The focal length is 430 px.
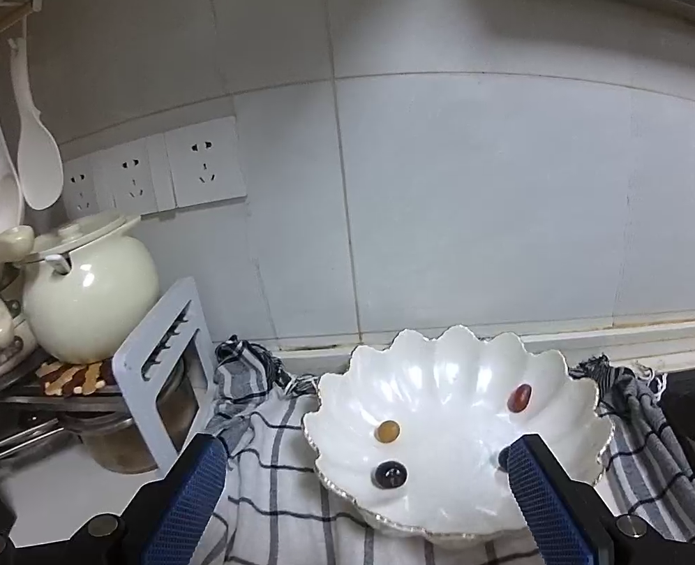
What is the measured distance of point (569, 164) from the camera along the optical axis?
42.3 cm

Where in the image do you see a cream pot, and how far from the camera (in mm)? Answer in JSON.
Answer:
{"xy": [89, 297], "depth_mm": 351}

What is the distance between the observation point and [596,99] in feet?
1.274

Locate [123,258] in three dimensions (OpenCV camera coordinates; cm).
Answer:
(-22.1, -2.8, 38.3)

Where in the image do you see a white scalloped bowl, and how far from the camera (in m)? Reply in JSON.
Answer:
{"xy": [461, 388], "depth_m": 0.469}

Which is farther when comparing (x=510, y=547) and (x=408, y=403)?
(x=408, y=403)

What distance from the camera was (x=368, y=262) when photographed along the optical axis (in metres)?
0.488

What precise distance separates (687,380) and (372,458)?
42.8cm

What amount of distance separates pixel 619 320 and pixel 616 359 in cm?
5.4

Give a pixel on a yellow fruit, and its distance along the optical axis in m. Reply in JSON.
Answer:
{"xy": [388, 431], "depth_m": 0.414}

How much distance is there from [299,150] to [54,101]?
0.331 metres

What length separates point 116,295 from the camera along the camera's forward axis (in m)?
0.371

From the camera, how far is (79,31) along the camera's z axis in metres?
0.377

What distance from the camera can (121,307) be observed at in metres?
0.375

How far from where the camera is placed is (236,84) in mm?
412

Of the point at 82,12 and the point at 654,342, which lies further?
the point at 654,342

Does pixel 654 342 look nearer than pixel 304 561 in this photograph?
No

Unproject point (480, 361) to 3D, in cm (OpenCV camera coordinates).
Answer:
(15.5, 9.0, 47.6)

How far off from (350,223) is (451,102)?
171mm

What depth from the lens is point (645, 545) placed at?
5.6 centimetres

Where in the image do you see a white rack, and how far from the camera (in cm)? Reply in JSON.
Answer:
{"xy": [162, 367], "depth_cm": 37.7}
